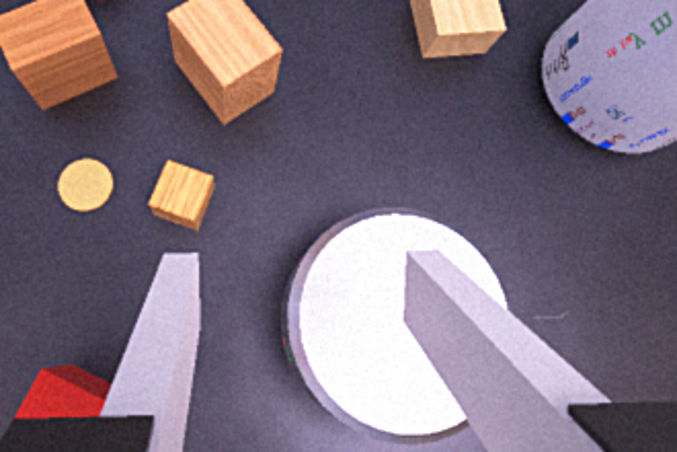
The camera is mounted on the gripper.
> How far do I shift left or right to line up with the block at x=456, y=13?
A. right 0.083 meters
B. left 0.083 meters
A
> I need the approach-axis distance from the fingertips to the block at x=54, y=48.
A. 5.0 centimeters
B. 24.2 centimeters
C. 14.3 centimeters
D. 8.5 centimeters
D
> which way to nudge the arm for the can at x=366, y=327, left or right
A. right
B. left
A
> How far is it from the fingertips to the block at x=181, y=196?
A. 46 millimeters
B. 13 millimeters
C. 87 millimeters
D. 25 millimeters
C
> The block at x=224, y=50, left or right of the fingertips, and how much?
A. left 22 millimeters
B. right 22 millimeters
A
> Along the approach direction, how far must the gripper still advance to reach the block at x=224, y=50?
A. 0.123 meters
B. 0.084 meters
B
